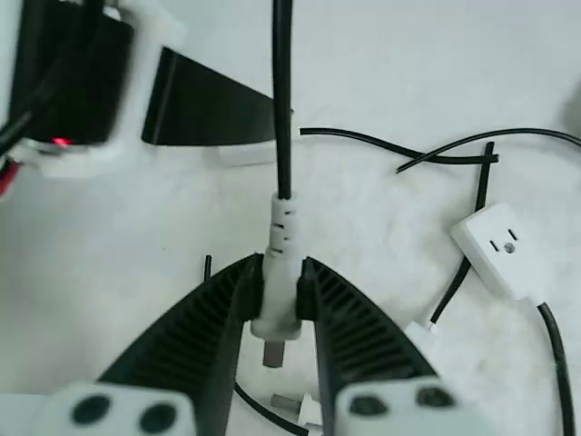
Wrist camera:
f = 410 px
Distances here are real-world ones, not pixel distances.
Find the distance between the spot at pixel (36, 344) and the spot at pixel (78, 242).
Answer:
6.7 centimeters
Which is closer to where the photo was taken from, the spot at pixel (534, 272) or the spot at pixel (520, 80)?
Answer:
the spot at pixel (534, 272)
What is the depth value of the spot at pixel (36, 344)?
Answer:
25.1 centimeters
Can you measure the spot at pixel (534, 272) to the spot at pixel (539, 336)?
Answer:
3.4 centimeters
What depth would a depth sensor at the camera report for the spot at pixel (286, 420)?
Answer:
21.4 centimeters
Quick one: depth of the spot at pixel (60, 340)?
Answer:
25.1 centimeters
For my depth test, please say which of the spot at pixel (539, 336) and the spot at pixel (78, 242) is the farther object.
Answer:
the spot at pixel (78, 242)
